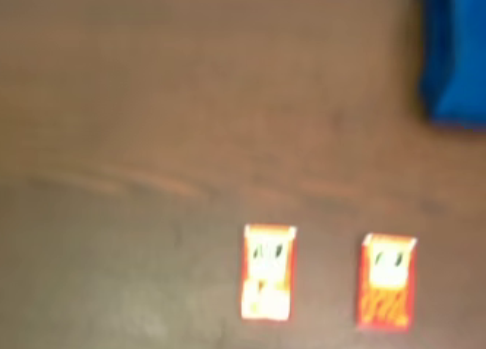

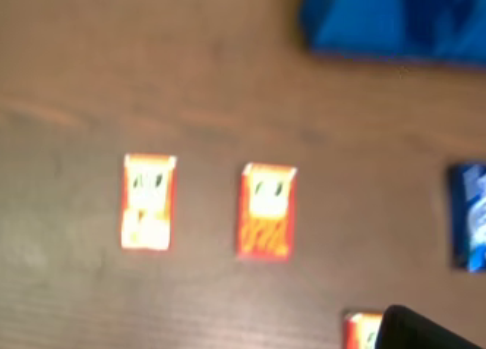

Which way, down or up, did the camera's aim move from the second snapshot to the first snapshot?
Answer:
Up
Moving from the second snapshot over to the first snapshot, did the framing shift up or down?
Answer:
Up
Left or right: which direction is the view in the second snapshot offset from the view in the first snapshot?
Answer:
Right
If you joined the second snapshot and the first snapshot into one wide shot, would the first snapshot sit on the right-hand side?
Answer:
No
